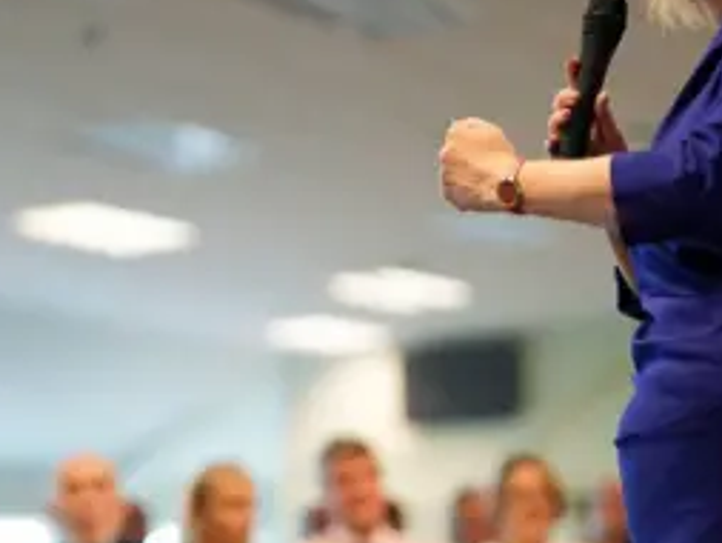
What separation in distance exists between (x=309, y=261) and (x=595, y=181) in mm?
11284

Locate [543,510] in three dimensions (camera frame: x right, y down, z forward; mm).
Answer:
(481, 630, 5631)

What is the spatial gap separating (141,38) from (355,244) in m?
4.44

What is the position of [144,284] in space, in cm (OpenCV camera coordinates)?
(-136, 8, 1325)

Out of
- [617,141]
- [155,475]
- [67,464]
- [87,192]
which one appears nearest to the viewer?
[617,141]

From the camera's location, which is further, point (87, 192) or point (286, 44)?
point (87, 192)

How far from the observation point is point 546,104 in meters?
9.21

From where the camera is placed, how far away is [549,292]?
14.0 metres

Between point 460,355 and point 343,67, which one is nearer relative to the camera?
point 343,67

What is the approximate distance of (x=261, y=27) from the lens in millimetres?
7836

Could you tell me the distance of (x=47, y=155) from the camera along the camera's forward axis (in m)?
9.78

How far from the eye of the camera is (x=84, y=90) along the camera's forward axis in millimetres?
8632

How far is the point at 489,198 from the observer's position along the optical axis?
5.10 feet

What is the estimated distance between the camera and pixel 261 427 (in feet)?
56.0

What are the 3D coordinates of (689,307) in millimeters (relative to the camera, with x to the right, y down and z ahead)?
(234, 25, 1524)

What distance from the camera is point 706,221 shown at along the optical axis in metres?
1.47

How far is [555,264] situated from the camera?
12.9m

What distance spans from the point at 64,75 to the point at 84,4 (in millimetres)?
955

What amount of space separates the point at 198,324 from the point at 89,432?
223 cm

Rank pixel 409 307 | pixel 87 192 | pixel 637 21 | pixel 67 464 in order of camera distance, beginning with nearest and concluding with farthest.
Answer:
pixel 67 464, pixel 637 21, pixel 87 192, pixel 409 307

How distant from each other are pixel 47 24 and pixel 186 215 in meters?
3.56

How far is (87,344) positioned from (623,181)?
45.2ft

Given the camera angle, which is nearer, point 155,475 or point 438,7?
point 438,7
